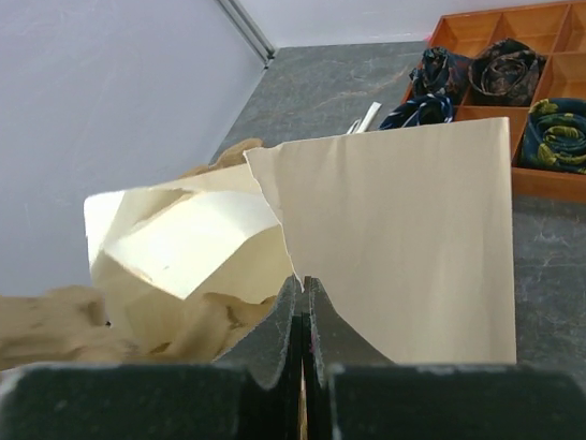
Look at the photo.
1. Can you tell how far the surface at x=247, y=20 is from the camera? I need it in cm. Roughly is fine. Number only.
91
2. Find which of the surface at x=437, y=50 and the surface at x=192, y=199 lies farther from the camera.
surface at x=437, y=50
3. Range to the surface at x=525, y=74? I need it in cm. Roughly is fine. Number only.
48
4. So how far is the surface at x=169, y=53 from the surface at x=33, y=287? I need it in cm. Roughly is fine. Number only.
50
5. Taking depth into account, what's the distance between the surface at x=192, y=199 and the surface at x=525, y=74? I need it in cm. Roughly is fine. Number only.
46
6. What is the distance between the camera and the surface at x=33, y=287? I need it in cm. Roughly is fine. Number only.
76
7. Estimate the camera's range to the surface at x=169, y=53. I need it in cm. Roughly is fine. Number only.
83
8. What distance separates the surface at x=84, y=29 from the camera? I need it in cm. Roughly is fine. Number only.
72
